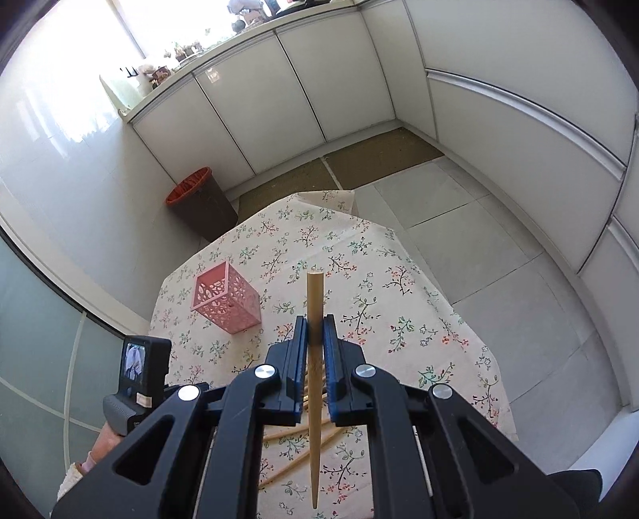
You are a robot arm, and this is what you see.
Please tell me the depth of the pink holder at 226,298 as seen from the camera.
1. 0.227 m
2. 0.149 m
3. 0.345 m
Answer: 3
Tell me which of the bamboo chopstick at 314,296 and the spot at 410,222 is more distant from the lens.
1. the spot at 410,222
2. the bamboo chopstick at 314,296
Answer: 1
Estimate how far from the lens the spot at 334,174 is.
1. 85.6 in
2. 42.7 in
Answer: 2
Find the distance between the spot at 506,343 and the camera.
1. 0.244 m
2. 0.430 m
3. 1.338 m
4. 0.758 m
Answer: 2
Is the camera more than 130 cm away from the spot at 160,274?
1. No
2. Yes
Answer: 1
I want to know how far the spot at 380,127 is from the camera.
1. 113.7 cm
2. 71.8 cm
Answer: 1
